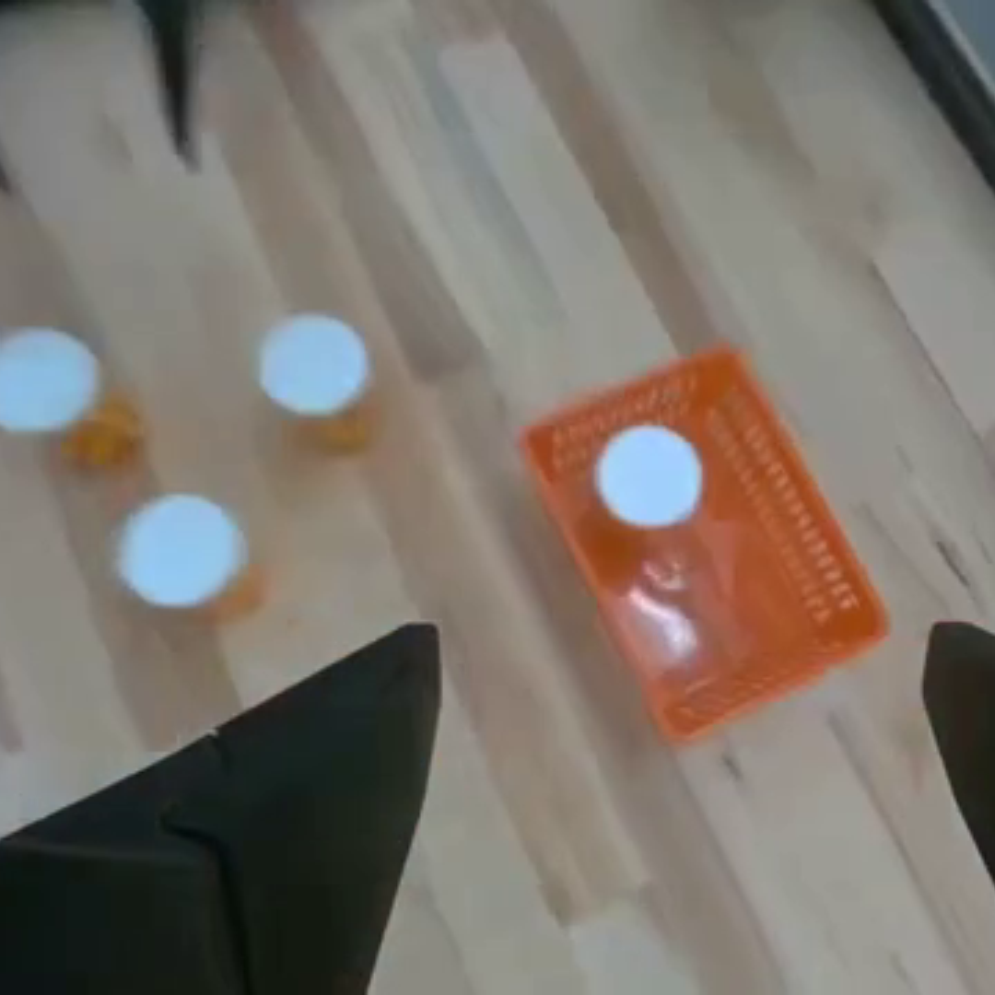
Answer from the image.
Estimate depth: the orange basket. I need it in inches. Round it. Use a full sentence.

As far as I can tell, the orange basket is 17 inches from the camera.

Can you tell whether the white cap @ [648, 465] is broader than 3.4 inches?

No.

Report the depth value at the white cap @ [648, 465]. I need it in inches. Round it. Use a full sentence.

In this image, the depth of the white cap @ [648, 465] is roughly 15 inches.

